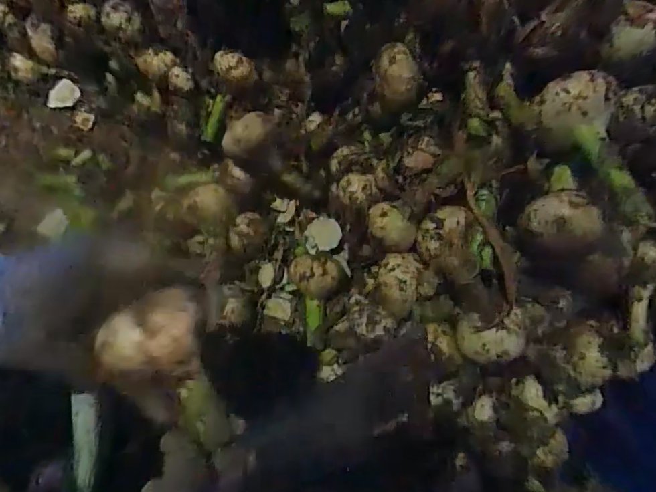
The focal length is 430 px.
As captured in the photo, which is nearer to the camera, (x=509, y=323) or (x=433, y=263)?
(x=509, y=323)

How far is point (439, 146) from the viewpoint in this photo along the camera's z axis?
14.22 inches

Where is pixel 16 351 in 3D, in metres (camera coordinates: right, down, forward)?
(-0.179, 0.061, 0.248)

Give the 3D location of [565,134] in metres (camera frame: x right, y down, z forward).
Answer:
(0.168, -0.079, 0.303)

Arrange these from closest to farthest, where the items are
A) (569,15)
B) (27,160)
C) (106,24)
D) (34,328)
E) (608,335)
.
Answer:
1. (34,328)
2. (569,15)
3. (608,335)
4. (106,24)
5. (27,160)

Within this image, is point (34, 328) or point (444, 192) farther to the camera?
point (444, 192)

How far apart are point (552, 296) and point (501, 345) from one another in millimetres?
68

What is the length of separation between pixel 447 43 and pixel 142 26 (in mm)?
326

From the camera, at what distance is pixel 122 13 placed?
1.484ft

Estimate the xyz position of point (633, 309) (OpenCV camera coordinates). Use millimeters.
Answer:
(255, 53, 359)

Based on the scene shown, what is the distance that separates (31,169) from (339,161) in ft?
1.312

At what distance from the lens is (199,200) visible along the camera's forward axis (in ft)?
1.483

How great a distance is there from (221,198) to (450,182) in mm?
234

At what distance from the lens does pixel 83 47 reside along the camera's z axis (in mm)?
561

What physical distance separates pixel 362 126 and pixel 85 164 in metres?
0.356

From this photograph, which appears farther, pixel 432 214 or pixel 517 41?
pixel 432 214

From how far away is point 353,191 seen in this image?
405 millimetres

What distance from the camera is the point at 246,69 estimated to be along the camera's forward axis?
46.1cm

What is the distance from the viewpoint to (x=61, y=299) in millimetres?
257

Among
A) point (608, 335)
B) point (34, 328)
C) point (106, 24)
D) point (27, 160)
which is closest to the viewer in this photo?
point (34, 328)

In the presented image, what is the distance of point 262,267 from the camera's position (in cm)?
49.2

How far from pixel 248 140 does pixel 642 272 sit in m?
0.379

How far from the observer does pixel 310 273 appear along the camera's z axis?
44.0 cm
